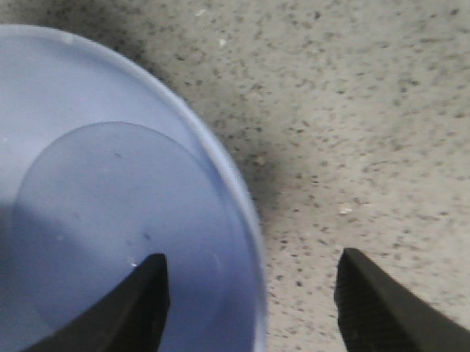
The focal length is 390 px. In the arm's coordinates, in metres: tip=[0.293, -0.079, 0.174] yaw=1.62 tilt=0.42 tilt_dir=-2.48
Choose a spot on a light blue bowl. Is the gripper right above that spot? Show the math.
Light blue bowl: pixel (88, 198)
Going straight down, the gripper lands at: (257, 279)
Offset right in the image ≈ -0.091 m
Offset up in the image ≈ 0.023 m
Image right, in the arm's axes = (cos(yaw), sin(yaw)) = (cos(1.62), sin(1.62)) = (-0.049, 0.999)
Image up, in the arm's axes = (-sin(yaw), cos(yaw)) = (-0.999, -0.049)
Move = offset right × image right + offset up × image up = -0.091 × (-0.049, 0.999) + 0.023 × (-0.999, -0.049) = (-0.019, -0.092) m
Goal = tip + move = (0.293, -0.079) + (-0.019, -0.092) = (0.274, -0.171) m
Distance to move = √((-0.019)² + (-0.092)²) = 0.094 m
Lined up (within 0.02 m)? 0.094 ≥ 0.02, so no
